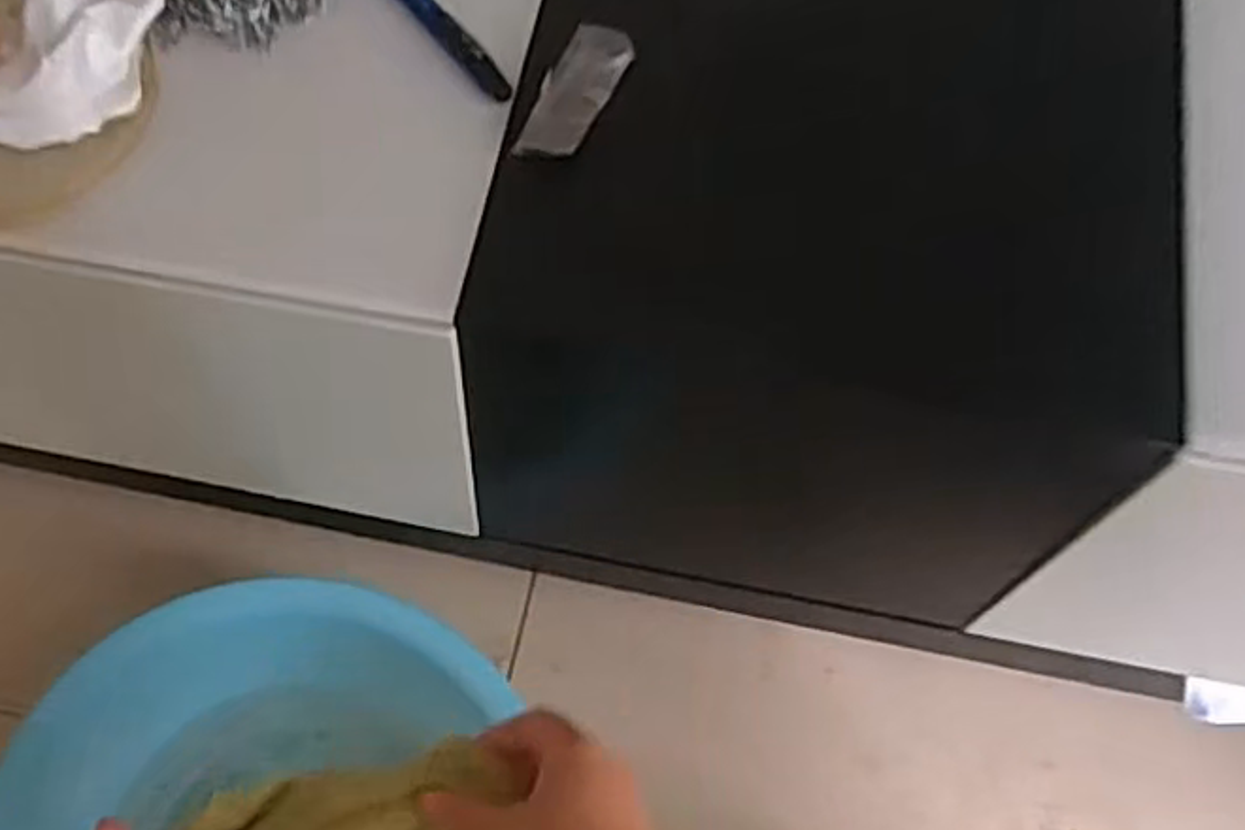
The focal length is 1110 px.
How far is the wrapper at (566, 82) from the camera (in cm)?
46.8
